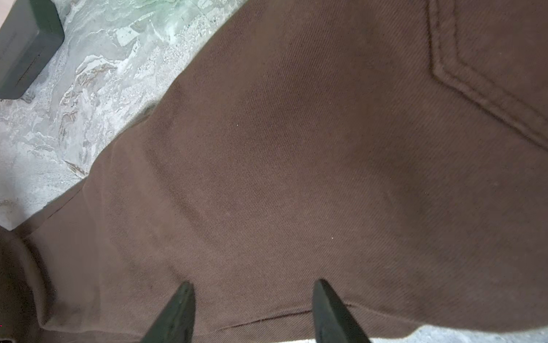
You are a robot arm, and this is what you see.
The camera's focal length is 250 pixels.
> Which one is closer to the lens, the surface at (468, 319) or the surface at (196, 223), in this image?
Of the surface at (468, 319) and the surface at (196, 223), the one in front from the camera's view is the surface at (468, 319).
> What depth does the camera see the surface at (264, 202) at?
The distance from the camera to the surface at (264, 202) is 17.0 cm.
> which of the surface at (389, 210) and the surface at (473, 198) does the camera see from farther away
Comparing the surface at (389, 210) with the surface at (473, 198), the object at greater depth is the surface at (389, 210).
> From where this photo was taken, how far away is the surface at (110, 76)?
The range from the camera to the surface at (110, 76) is 27.1 cm.
> Work out how far the surface at (468, 319) is from the surface at (110, 76).
A string stretched from the surface at (468, 319) to the surface at (110, 76) would measure 36.3 cm.
